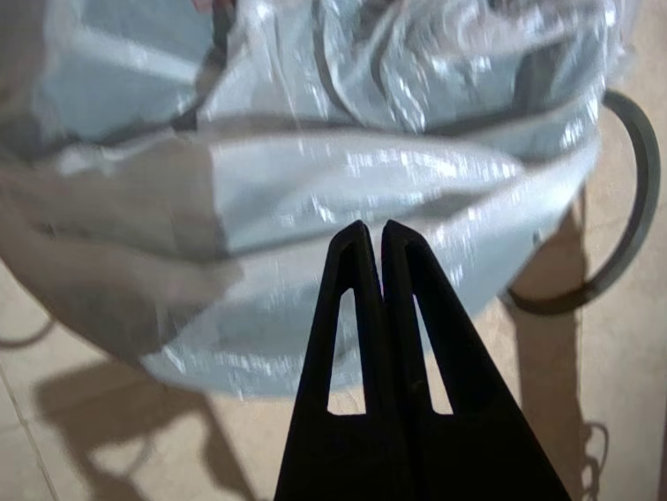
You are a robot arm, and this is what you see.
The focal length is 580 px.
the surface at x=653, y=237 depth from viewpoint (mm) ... 734
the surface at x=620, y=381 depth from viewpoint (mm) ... 788
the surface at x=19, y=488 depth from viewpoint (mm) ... 485
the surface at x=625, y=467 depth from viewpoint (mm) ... 848
